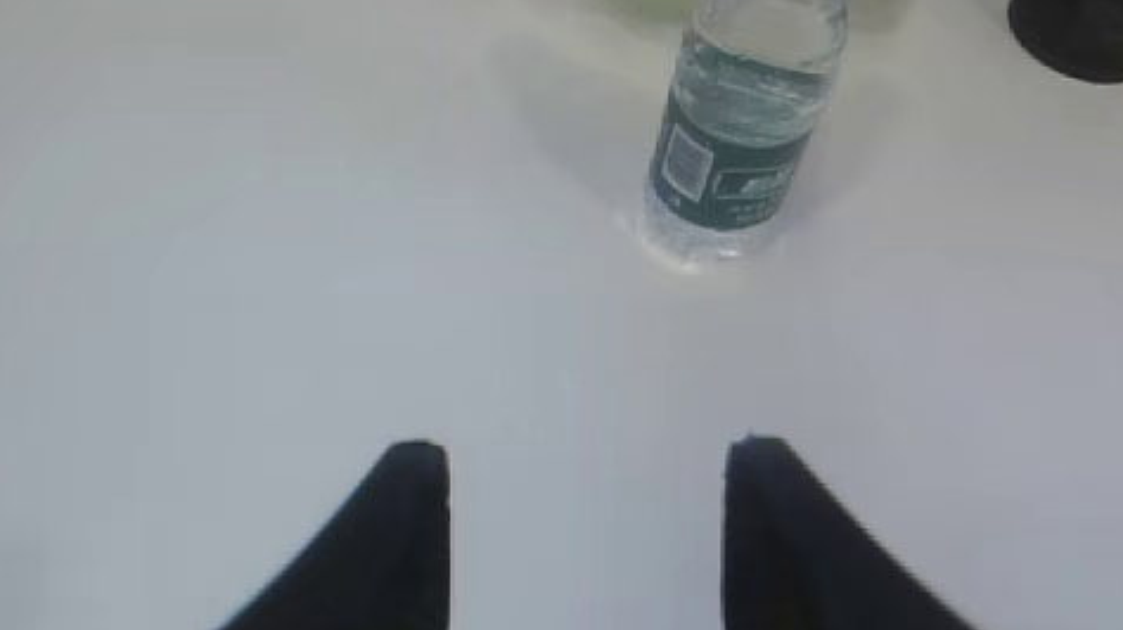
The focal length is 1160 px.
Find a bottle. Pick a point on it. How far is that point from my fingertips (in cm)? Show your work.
Where the fingertips would meet: pixel (588, 523), depth ~ 12.0 cm
Bottle: pixel (764, 43), depth ~ 41.3 cm
Ahead = object depth - fingertip depth = 41.3 - 12.0 = 29.3 cm
Right of the fingertips ~ 6.8 cm
Down from the fingertips ~ -9.3 cm
Straight-line distance = sqrt(ahead**2 + right**2 + down**2) = sqrt(29.3**2 + 6.8**2 + (-9.3)**2) = 31.5 cm
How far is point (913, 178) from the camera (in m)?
0.553
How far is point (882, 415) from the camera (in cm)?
47.2
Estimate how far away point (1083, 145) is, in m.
0.579
